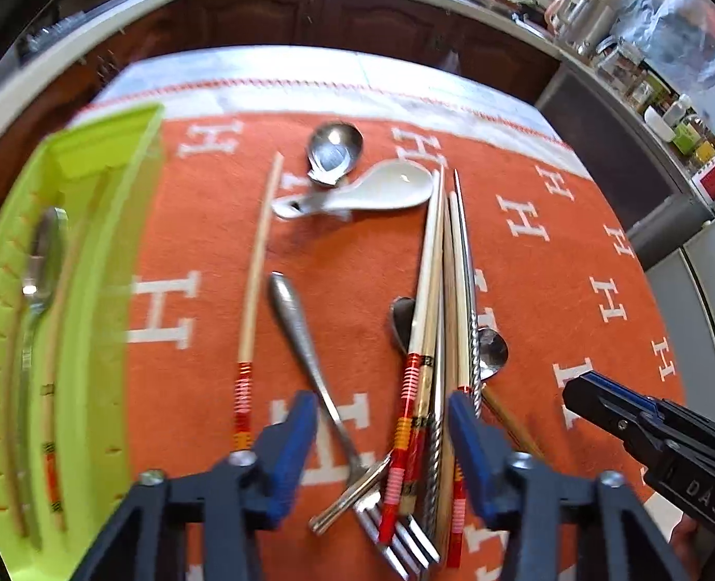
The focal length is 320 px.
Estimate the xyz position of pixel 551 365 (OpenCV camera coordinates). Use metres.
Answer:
(0.128, 0.047, 0.178)

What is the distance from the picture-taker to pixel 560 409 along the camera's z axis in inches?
6.44

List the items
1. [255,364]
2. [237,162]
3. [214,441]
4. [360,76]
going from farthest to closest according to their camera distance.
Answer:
[360,76] → [237,162] → [255,364] → [214,441]

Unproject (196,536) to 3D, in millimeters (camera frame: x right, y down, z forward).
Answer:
(-75, 107, 97)

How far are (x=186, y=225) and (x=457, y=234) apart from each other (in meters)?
0.172

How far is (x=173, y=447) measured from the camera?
11.6 centimetres

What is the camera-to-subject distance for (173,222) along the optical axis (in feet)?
0.564

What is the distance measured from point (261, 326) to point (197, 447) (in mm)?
67

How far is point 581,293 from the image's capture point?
0.720ft

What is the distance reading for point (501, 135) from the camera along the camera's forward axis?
12.50 inches

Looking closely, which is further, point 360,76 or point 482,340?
point 360,76

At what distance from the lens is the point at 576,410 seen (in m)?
0.126

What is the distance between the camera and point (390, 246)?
194mm

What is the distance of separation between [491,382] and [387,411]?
2.55 inches

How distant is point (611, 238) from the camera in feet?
0.924

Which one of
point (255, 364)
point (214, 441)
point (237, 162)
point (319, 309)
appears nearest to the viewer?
point (214, 441)

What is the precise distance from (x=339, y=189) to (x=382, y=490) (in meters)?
0.170

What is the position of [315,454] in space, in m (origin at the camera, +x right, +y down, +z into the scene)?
(-0.020, 0.073, 0.129)

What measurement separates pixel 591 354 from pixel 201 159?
0.325 metres

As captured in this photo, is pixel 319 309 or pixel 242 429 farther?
pixel 319 309

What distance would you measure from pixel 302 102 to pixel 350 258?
0.182 meters

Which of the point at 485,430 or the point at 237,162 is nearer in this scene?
the point at 485,430

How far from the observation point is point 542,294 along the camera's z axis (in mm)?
206
